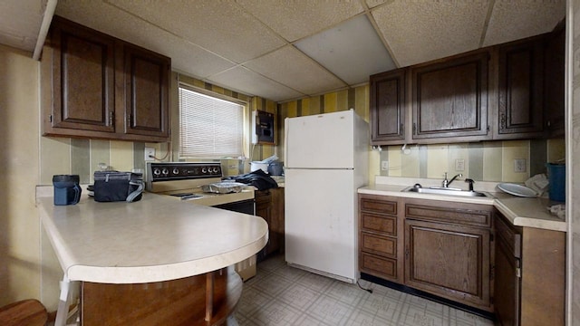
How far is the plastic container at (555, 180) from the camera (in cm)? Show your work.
Endpoints: (556, 162), (556, 202)
True span ≈ 25.0 cm
Span in the image = 202 - 162 = 40 px
Focal length ≈ 220 px
Depth = focal length * true span / span in the image = 220 * 25.0 / 40 = 137.5 cm
